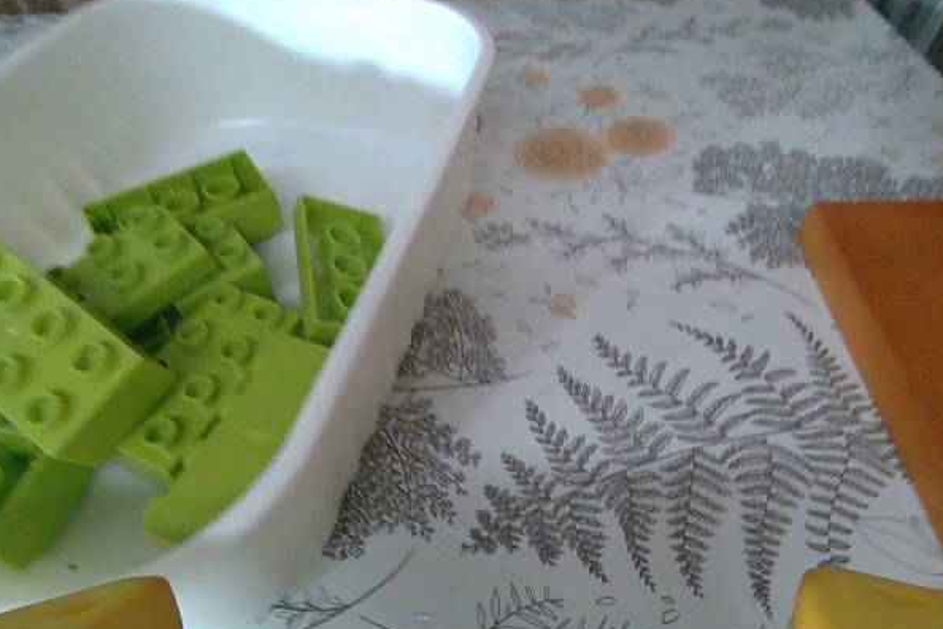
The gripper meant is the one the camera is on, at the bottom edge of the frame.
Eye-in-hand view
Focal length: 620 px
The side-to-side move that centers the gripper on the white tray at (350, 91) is 2.2 in to the left.
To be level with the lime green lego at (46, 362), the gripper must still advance 2.9 in.
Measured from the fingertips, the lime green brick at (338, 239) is 6.4 in away.
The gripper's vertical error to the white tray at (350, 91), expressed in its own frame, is 2.7 in up.
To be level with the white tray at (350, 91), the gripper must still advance 8.9 in.
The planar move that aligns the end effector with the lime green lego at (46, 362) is 4.4 in to the left and 0.3 in up.
